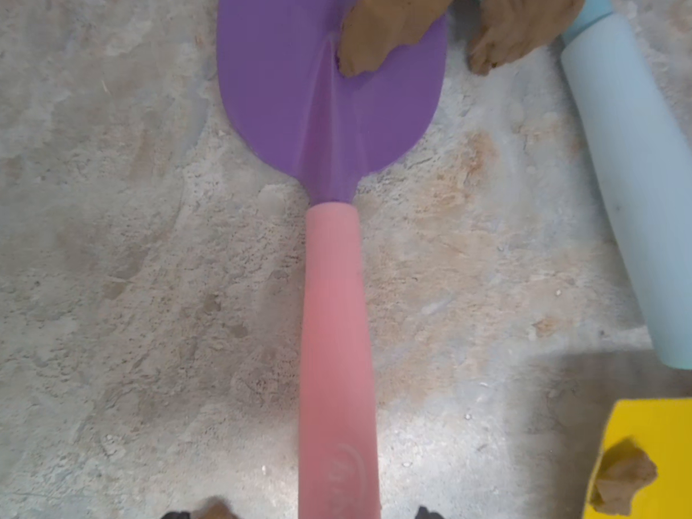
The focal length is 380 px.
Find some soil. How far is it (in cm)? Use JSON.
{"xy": [400, 4], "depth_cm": 10.9}
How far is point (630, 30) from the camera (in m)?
0.11
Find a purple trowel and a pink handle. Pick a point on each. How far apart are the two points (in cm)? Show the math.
Purple trowel: at (287, 69), depth: about 12.2 cm
Pink handle: at (338, 366), depth: about 10.6 cm
Offset across the image: about 8.8 cm
Depth offset = 12.2 - 10.6 = 1.6 cm
Distance = sqrt(offset across the image^2 + depth offset^2) = sqrt(8.8^2 + 1.6^2) = 8.9 cm
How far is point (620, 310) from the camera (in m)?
0.14
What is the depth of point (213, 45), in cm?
12.3
